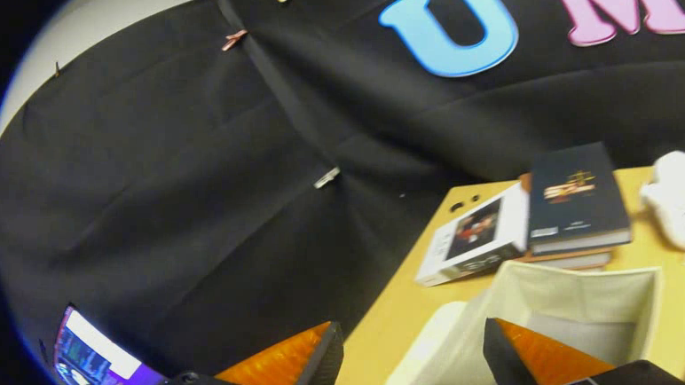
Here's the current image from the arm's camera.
Of the cream fabric storage box near (x=548, y=320) and the spot at pixel (x=342, y=220), the more remote from the camera is the spot at pixel (x=342, y=220).
Along the camera's viewing axis, the spot at pixel (x=441, y=335) is 0.446 metres out.
Measured from the camera, the spot at pixel (x=515, y=111) is 0.615 metres away.
Of the spot at pixel (x=566, y=206) and the spot at pixel (x=233, y=294), the more distant from the viewpoint is the spot at pixel (x=233, y=294).
The distance between the lens and the spot at pixel (x=438, y=34) is 0.595 metres.
The distance between the lens and the spot at pixel (x=604, y=227) is 0.267 metres.
In the real scene, the spot at pixel (x=515, y=111) and the cream fabric storage box near (x=548, y=320) are separated by 0.577 metres, point to point.
